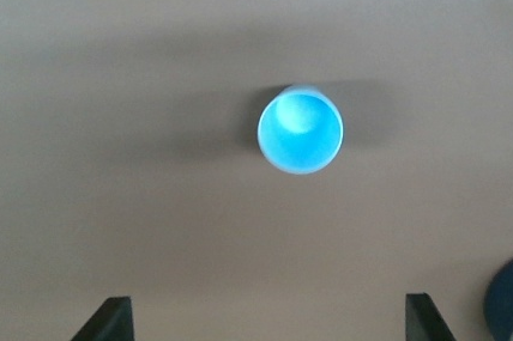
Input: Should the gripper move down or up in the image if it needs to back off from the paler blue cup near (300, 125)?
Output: down
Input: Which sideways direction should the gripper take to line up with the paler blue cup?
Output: right
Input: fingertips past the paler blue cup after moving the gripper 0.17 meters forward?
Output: no
